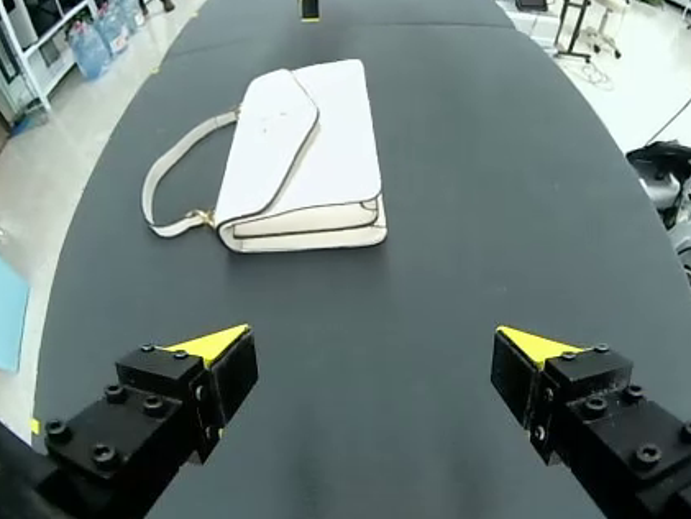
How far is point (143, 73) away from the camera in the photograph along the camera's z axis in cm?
216.3

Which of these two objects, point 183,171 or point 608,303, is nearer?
point 608,303

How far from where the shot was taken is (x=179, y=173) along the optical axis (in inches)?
14.07

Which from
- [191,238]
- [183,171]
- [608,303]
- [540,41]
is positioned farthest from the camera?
[540,41]

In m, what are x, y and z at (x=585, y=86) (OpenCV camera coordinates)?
(1.461, -1.017, 1.551)

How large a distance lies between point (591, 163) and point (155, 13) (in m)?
4.74

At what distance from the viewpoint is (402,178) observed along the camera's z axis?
1.067 feet

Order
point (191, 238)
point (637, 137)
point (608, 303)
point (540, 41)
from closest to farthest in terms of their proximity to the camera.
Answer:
point (608, 303) → point (191, 238) → point (637, 137) → point (540, 41)

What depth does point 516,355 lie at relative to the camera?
9.2 centimetres

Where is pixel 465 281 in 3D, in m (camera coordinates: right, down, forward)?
(0.096, 0.019, 0.270)

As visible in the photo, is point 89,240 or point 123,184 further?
point 123,184

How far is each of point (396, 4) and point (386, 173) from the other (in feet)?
1.55

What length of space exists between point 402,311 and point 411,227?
0.254 feet

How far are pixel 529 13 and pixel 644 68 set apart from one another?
4.489ft

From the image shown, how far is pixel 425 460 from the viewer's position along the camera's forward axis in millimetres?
209

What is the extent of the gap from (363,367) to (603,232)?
0.26 metres

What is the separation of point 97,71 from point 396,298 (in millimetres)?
3476

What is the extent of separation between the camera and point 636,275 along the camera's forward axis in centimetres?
24.8

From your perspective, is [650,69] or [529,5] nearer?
[529,5]

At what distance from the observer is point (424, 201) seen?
0.31m

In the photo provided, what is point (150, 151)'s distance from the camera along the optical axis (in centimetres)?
38.3

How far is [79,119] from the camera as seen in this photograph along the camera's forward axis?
196.4 centimetres

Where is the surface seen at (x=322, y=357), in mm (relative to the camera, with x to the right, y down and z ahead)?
(-18, 73, 253)
